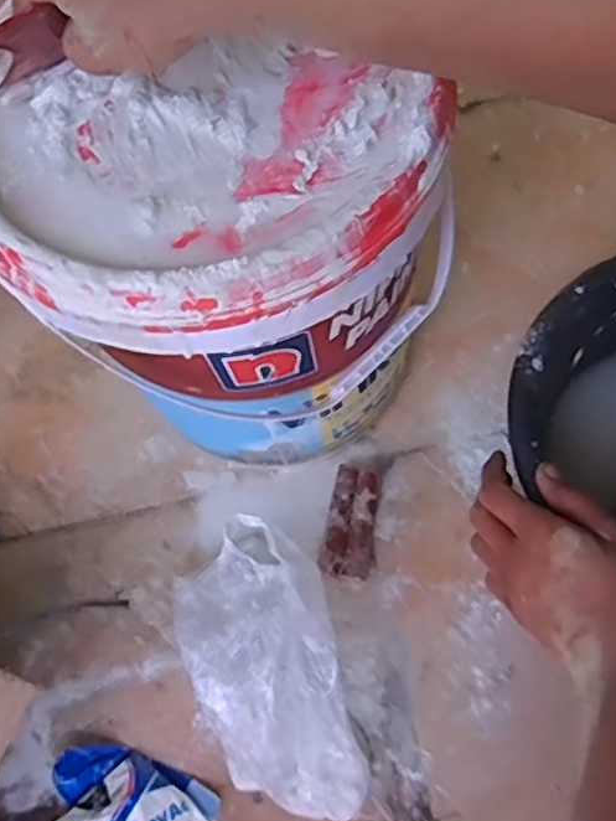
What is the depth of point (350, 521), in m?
0.66
